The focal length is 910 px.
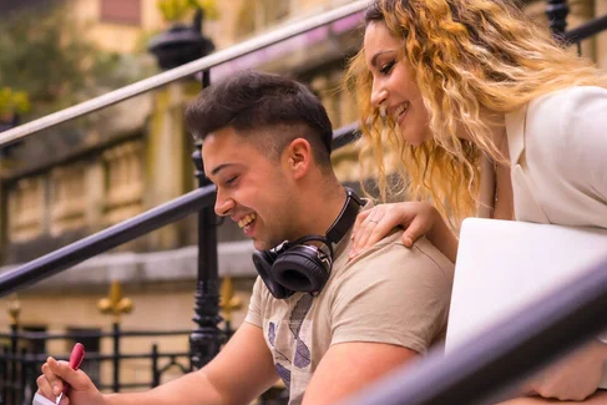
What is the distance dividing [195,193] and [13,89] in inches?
715

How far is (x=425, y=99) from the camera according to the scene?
69.6 inches

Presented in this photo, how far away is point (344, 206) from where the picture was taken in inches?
80.3

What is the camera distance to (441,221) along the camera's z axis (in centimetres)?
195

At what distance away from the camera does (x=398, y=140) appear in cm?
211

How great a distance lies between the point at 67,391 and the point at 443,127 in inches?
38.4

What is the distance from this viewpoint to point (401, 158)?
2.13 metres

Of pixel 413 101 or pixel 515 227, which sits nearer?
pixel 515 227

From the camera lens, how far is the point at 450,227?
2147 mm

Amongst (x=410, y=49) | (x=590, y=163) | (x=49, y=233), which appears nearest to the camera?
(x=590, y=163)

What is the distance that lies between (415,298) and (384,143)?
2.58 feet

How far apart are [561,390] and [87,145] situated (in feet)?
34.1

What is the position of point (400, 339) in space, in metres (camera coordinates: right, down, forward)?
(0.18, 0.25, 1.70)

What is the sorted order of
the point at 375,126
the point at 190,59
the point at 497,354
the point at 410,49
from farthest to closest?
the point at 190,59, the point at 375,126, the point at 410,49, the point at 497,354

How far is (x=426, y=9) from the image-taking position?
1814 mm

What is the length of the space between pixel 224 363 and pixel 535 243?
3.11 feet

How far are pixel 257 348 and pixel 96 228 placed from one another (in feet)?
29.8

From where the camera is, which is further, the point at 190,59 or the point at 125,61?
the point at 125,61

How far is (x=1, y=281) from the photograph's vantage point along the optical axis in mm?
2592

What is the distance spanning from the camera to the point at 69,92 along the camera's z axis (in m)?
20.7

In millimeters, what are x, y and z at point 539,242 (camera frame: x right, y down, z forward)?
(387, 65, 1493)

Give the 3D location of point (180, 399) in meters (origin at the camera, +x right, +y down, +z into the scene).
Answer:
(-0.28, 0.45, 2.12)

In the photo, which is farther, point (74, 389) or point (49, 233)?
point (49, 233)
